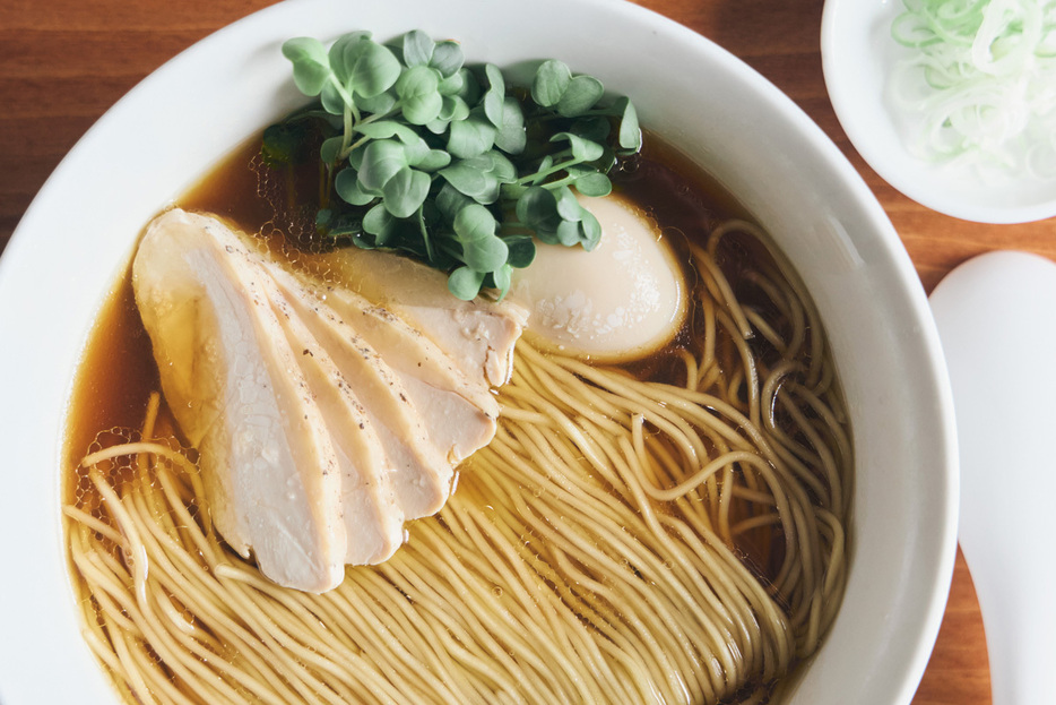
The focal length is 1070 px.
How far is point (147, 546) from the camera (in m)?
0.251
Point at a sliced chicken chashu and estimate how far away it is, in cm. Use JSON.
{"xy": [317, 396], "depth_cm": 24.7}
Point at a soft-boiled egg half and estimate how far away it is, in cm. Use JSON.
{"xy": [605, 289], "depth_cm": 24.7}
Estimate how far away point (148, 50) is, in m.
0.256
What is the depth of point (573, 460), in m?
0.260
